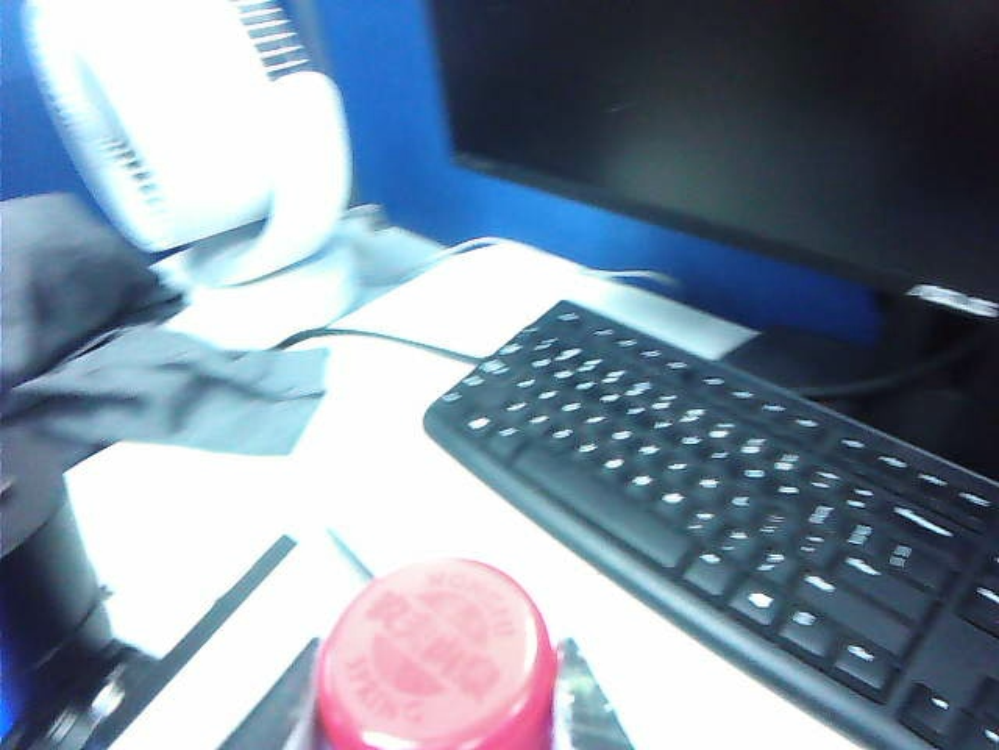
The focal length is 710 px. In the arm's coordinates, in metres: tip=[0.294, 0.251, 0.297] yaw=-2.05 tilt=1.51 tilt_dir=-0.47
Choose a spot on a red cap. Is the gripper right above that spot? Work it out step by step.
Red cap: pixel (439, 660)
Spot straight below the gripper: (442, 649)
Gap right in the picture ≈ 0.000 m
Gap up in the picture ≈ -0.002 m
Picture right, in the arm's axes = (cos(yaw), sin(yaw)) = (cos(-2.05), sin(-2.05)) = (-0.461, -0.887)
Picture up, in the arm's axes = (-sin(yaw), cos(yaw)) = (0.887, -0.461)
Move = gap right × picture right + gap up × picture up = 0.000 × (-0.461, -0.887) + (-0.002) × (0.887, -0.461) = (-0.002, 0.001) m
Target = tip + move = (0.294, 0.251) + (-0.002, 0.001) = (0.292, 0.252) m
Length of the move = √((-0.002)² + 0.001²) = 0.002 m
Lined up (within 0.02 m)? 0.002 < 0.02, so yes
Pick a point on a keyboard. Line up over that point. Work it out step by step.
Keyboard: pixel (823, 550)
Spot straight below the gripper: (442, 649)
Gap right in the picture ≈ 0.139 m
Gap up in the picture ≈ 0.175 m
Picture right, in the arm's axes = (cos(yaw), sin(yaw)) = (cos(-2.05), sin(-2.05)) = (-0.461, -0.887)
Picture up, in the arm's axes = (-sin(yaw), cos(yaw)) = (0.887, -0.461)
Move = gap right × picture right + gap up × picture up = 0.139 × (-0.461, -0.887) + 0.175 × (0.887, -0.461) = (0.091, -0.204) m
Target = tip + move = (0.294, 0.251) + (0.091, -0.204) = (0.385, 0.047) m
Length of the move = √(0.091² + (-0.204)²) = 0.223 m
Lined up to begin with (within 0.02 m)? 0.223 ≥ 0.02, so no
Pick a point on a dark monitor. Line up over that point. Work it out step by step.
Dark monitor: pixel (820, 133)
Spot straight below the gripper: (442, 649)
Gap right in the picture ≈ 0.133 m
Gap up in the picture ≈ 0.248 m
Picture right, in the arm's axes = (cos(yaw), sin(yaw)) = (cos(-2.05), sin(-2.05)) = (-0.461, -0.887)
Picture up, in the arm's axes = (-sin(yaw), cos(yaw)) = (0.887, -0.461)
Move = gap right × picture right + gap up × picture up = 0.133 × (-0.461, -0.887) + 0.248 × (0.887, -0.461) = (0.159, -0.232) m
Target = tip + move = (0.294, 0.251) + (0.159, -0.232) = (0.453, 0.019) m
Length of the move = √(0.159² + (-0.232)²) = 0.281 m
Lined up to begin with (within 0.02 m)? 0.281 ≥ 0.02, so no
